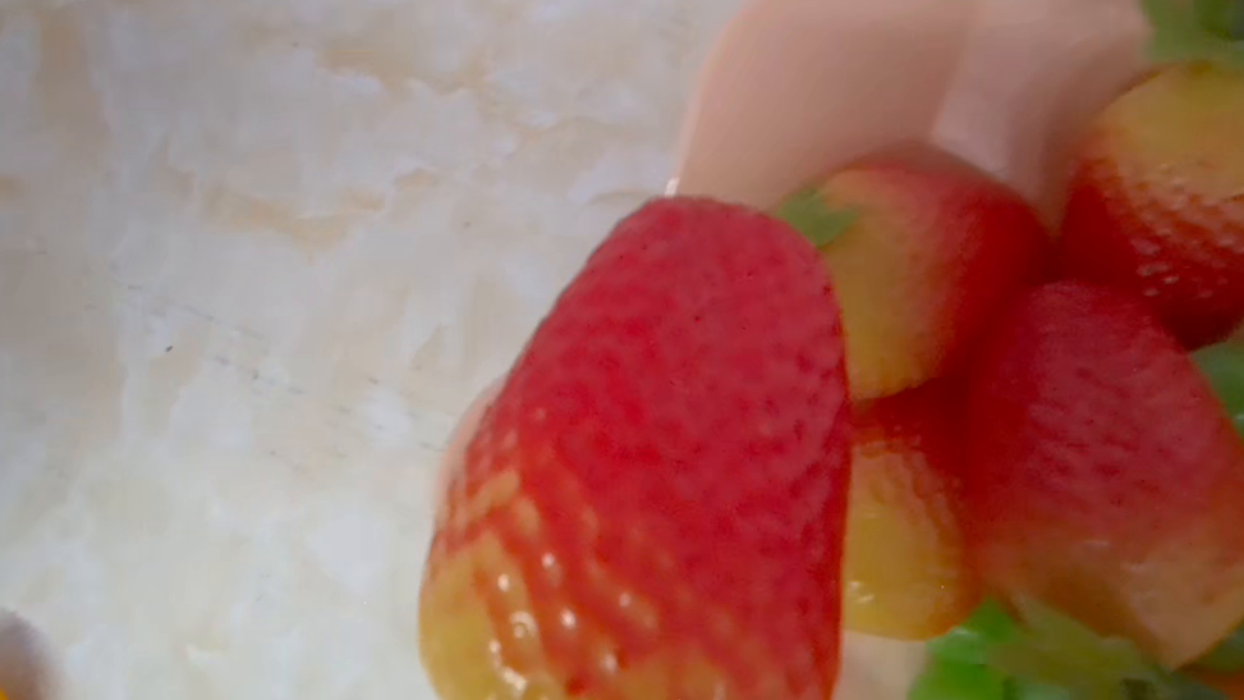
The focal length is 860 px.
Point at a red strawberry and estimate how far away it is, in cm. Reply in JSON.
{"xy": [632, 575], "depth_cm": 6.9}
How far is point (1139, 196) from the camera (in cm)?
14.7
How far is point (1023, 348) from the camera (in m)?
0.15
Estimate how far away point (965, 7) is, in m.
0.16
